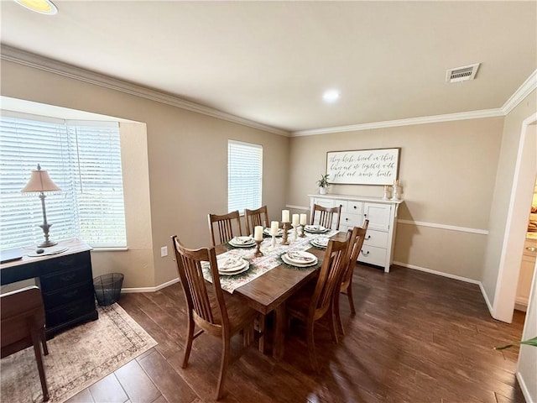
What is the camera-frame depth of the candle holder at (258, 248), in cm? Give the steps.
Edge pixels: (258, 239), (258, 257)
Actual size parallel to the image plane ≈ 16.8 cm
Apparent size = 257 − 239 = 18 px
Focal length ≈ 210 px
Depth = focal length × actual size / apparent size = 210 × 16.8 / 18 = 196.0 cm
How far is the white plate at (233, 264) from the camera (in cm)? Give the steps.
Edge pixels: (217, 266), (249, 263)
Actual size parallel to the image plane ≈ 26.4 cm
Apparent size = √((249 − 217)² + (266 − 263)²) = 32 px
Depth = focal length × actual size / apparent size = 210 × 26.4 / 32 = 173.2 cm
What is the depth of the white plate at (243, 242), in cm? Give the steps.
Edge pixels: (228, 242), (255, 242)
Actual size parallel to the image plane ≈ 29.0 cm
Apparent size = 255 − 228 = 27 px
Depth = focal length × actual size / apparent size = 210 × 29.0 / 27 = 225.6 cm
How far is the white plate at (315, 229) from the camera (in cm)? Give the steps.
Edge pixels: (304, 229), (328, 229)
Actual size parallel to the image plane ≈ 31.1 cm
Apparent size = 328 − 304 = 24 px
Depth = focal length × actual size / apparent size = 210 × 31.1 / 24 = 272.1 cm
